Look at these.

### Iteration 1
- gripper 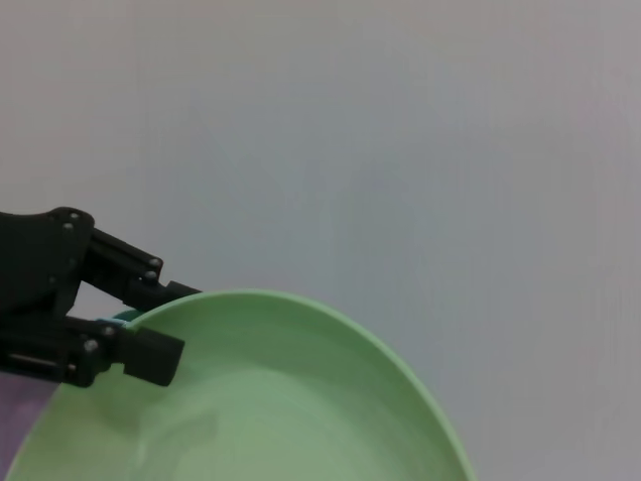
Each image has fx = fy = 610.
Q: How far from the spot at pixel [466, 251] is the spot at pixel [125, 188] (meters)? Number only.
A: 0.327
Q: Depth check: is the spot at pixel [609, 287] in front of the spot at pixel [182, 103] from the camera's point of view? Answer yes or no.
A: Yes
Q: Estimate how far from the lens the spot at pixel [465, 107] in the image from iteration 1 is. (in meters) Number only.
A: 0.426
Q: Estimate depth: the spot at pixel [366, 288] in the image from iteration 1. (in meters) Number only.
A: 0.480

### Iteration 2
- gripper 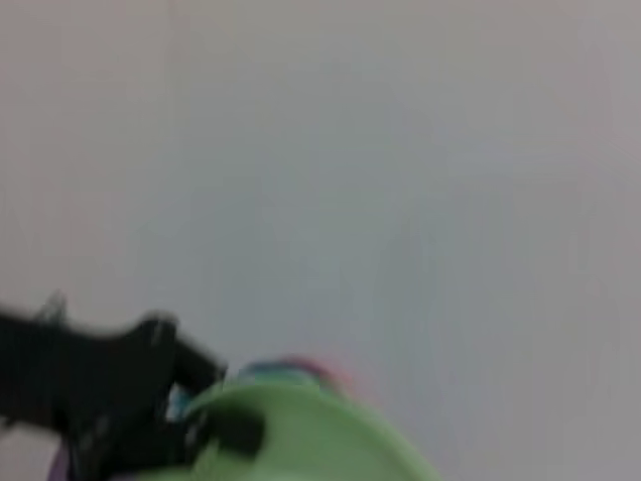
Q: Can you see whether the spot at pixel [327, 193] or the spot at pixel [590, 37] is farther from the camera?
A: spot at pixel [327, 193]
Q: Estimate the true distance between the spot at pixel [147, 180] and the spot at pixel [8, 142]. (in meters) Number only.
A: 0.175
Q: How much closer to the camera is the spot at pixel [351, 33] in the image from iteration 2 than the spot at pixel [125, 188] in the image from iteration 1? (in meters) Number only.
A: 0.083
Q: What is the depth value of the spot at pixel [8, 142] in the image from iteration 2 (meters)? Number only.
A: 0.679
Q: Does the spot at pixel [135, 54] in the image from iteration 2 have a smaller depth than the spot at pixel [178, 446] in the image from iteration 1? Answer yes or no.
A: No
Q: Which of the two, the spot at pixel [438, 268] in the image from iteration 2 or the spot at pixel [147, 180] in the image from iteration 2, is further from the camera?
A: spot at pixel [147, 180] in the image from iteration 2
